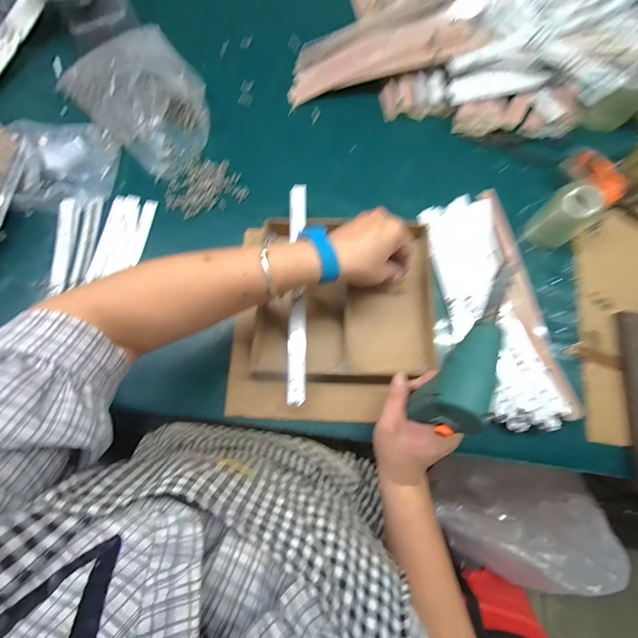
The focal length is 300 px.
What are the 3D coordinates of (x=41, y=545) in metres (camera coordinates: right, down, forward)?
(-0.144, 0.118, 0.157)

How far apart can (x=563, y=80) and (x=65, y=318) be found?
692 millimetres

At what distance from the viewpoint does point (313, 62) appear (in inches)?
19.76

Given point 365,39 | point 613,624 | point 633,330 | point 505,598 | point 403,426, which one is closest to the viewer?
point 403,426

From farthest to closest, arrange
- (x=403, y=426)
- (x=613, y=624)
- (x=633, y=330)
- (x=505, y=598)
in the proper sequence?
(x=613, y=624)
(x=505, y=598)
(x=633, y=330)
(x=403, y=426)

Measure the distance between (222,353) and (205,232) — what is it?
182mm

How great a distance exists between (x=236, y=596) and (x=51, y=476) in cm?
14.2

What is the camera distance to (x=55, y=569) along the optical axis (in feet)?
0.51

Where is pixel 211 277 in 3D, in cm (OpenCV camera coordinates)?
(-9.7, -3.8, 27.2)

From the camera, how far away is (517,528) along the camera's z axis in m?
0.62

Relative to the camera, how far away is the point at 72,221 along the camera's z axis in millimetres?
453

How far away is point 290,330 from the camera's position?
1.197ft

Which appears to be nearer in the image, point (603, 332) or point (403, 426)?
point (403, 426)

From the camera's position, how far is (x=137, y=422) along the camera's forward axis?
1.524 feet

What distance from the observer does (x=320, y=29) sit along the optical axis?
579mm

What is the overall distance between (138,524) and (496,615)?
66.2 centimetres

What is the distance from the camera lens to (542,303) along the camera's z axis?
40.1 cm

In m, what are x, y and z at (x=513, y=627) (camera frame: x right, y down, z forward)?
(0.327, 0.520, 0.511)

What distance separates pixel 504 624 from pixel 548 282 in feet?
1.89

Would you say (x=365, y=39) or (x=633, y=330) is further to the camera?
(x=365, y=39)

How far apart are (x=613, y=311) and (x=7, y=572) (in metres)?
0.60

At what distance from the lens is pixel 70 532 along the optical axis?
0.552ft

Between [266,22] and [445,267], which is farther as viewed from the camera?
[266,22]
